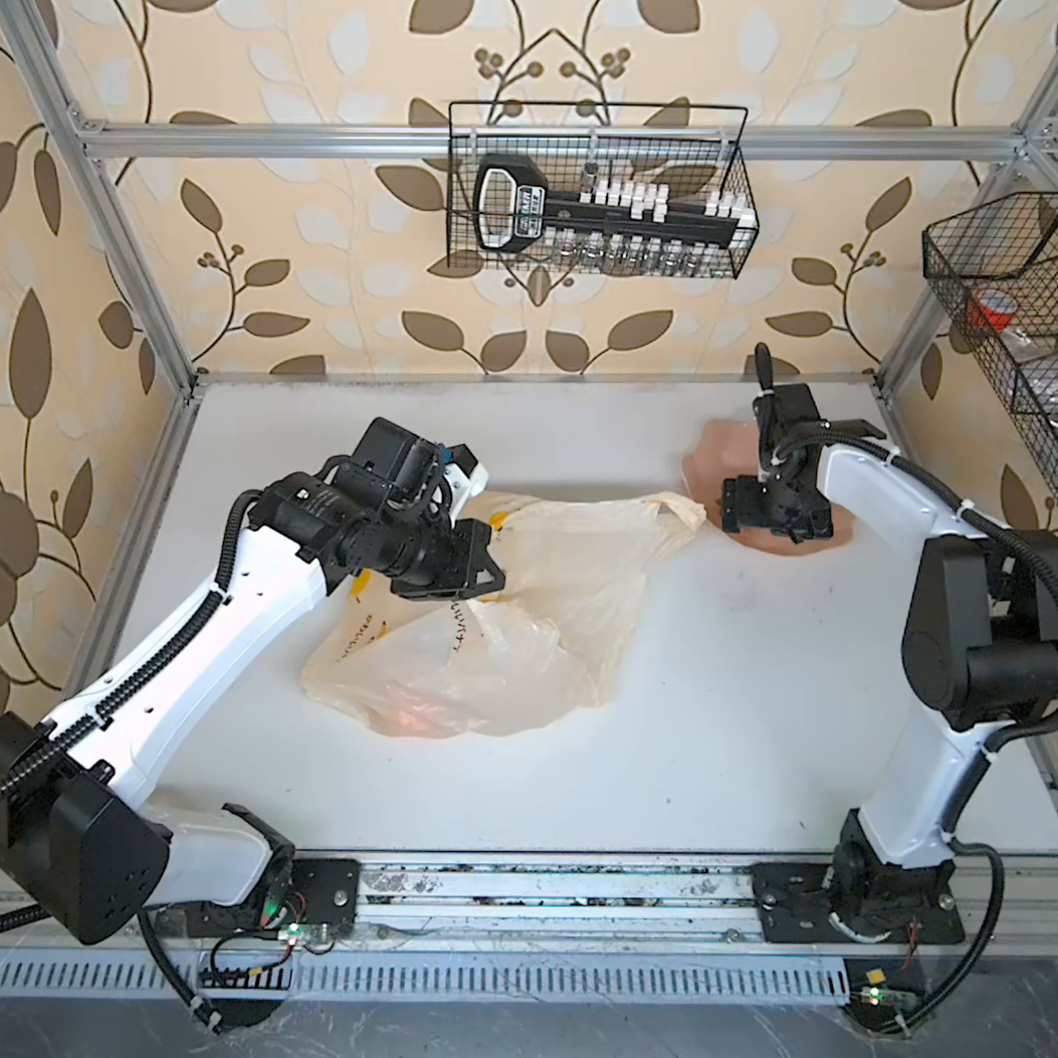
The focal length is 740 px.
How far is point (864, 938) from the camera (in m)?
0.721
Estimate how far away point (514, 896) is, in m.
0.766
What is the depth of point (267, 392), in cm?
122.4
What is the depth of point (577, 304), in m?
1.145
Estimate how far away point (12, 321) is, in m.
0.850
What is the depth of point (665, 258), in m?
0.892
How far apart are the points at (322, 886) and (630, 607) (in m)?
0.461
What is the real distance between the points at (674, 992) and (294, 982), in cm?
36.6
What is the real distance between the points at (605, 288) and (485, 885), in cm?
80.4
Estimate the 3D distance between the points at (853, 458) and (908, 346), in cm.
64.3
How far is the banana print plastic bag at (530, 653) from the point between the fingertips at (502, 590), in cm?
6.7
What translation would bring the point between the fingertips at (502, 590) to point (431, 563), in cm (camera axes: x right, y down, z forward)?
-6.4, -4.1, -9.7
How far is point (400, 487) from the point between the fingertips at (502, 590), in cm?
19.3
